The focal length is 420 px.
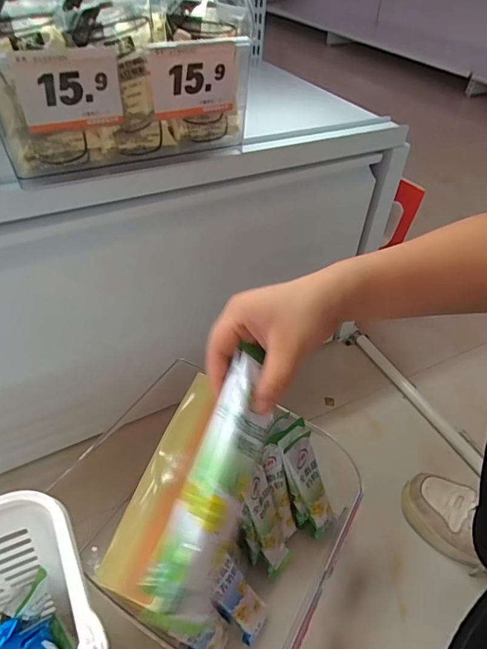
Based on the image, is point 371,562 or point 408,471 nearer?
point 371,562

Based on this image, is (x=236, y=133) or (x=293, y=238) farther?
(x=293, y=238)

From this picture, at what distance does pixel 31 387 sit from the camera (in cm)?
52.2

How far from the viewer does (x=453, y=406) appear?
733 mm

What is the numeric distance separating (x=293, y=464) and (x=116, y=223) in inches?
13.04

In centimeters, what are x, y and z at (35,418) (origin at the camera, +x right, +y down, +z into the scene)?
(-27.2, 12.3, 55.0)

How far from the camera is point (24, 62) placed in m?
0.32

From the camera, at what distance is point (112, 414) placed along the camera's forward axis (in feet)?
1.95

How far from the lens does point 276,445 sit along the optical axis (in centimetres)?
48.5

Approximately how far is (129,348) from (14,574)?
0.868ft

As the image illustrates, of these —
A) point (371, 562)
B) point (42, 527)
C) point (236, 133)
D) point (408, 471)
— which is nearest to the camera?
point (42, 527)

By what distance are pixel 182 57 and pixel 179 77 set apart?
1.6 cm

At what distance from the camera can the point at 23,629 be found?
390 millimetres

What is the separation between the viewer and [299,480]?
1.622ft

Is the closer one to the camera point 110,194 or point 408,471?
point 110,194

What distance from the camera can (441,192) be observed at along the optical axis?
50.45 inches

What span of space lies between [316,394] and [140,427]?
11.45 inches

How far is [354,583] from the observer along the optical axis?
1.690 ft

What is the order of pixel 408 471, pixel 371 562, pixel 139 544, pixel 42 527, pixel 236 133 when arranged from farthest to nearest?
pixel 408 471, pixel 371 562, pixel 236 133, pixel 139 544, pixel 42 527

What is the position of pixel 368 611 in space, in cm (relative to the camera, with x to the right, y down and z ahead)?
(14.8, 33.9, 49.7)

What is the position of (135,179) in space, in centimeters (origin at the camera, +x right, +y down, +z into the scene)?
(-10.9, -14.6, 42.4)

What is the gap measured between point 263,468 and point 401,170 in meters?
0.45

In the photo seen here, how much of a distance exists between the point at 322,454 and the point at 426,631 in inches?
8.81
